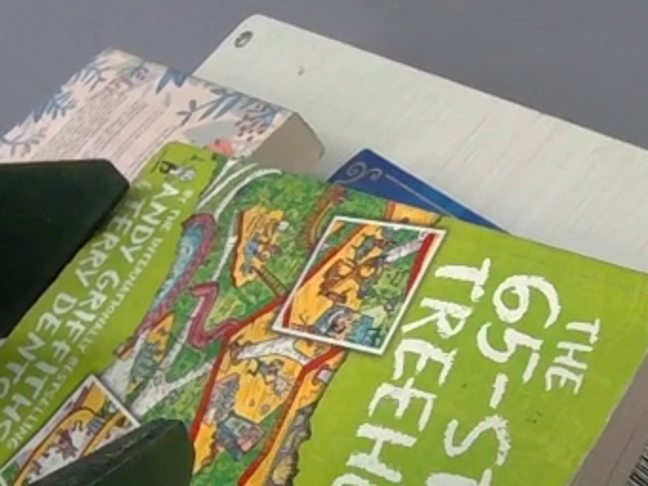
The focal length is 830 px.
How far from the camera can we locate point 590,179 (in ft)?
0.883

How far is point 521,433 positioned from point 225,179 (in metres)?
0.144

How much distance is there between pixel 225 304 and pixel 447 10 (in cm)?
34.2

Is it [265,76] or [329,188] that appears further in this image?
[265,76]

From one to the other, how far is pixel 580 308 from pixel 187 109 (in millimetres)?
238

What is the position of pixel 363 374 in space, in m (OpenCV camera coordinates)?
(0.010, 0.031, 0.195)

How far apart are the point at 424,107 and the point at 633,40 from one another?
0.702 feet

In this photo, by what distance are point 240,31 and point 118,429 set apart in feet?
1.093

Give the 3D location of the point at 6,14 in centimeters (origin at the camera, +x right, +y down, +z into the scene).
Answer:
(-22.3, -16.2, 65.9)

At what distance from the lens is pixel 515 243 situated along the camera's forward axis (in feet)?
0.648

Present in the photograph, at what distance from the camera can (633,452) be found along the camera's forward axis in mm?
170

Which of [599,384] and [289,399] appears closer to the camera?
[599,384]

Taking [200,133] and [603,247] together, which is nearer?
[603,247]

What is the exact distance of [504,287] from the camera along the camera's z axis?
0.190m

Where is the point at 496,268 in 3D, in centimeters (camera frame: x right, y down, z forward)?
(4.1, 0.6, 19.4)

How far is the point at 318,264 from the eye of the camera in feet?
0.743

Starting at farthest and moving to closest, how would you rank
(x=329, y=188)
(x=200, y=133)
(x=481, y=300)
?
(x=200, y=133) → (x=329, y=188) → (x=481, y=300)

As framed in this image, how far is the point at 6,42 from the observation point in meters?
0.686

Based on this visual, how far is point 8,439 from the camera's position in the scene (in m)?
0.252

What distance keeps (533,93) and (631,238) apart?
12.71 inches

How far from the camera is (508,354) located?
178mm

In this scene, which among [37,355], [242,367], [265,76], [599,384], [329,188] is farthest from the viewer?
[265,76]

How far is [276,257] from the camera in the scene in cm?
23.7
